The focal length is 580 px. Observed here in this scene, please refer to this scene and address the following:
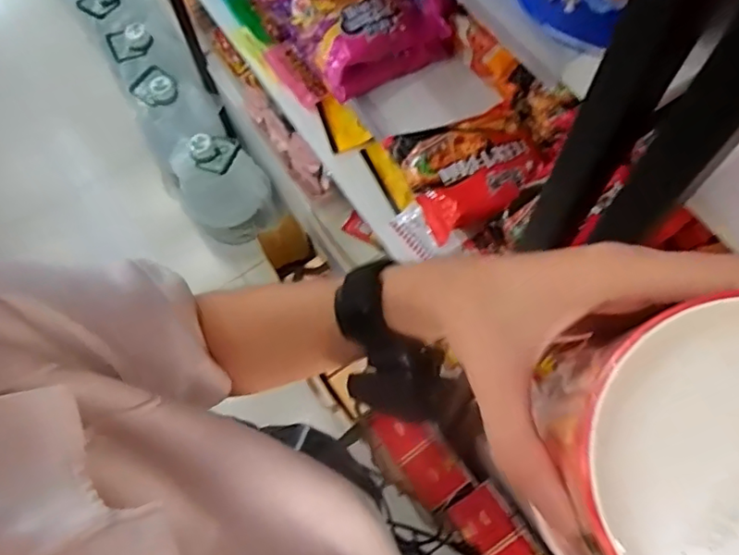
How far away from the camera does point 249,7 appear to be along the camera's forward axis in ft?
4.15

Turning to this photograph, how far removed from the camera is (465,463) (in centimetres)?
127.6

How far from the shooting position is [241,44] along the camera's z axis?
4.302 feet

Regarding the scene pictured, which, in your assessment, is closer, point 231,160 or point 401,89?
point 401,89

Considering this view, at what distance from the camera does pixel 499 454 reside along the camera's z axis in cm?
21.8

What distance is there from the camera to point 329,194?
1.33 m

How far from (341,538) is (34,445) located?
0.989ft

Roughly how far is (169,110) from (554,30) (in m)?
1.47

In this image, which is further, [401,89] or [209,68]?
[209,68]

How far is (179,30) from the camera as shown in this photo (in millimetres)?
1854

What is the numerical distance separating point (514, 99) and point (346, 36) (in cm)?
21.6

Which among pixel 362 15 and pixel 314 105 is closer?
pixel 362 15

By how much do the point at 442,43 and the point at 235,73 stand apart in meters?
0.96

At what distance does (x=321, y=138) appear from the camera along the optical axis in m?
1.30

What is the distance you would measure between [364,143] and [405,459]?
0.69 m

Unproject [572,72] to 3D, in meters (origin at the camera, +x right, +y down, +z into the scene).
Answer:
(0.136, -0.138, 0.399)

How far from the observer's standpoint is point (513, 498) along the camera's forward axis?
1.26m

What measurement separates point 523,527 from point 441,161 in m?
0.91

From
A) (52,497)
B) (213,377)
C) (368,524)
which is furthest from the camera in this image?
(368,524)

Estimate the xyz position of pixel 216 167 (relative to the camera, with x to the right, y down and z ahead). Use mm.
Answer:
(-400, -286, 1540)

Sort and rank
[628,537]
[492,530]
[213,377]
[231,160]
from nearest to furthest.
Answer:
1. [628,537]
2. [213,377]
3. [492,530]
4. [231,160]

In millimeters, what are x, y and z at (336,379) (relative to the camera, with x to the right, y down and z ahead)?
(-78, 241, 1366)

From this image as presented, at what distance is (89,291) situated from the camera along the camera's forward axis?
0.34 m
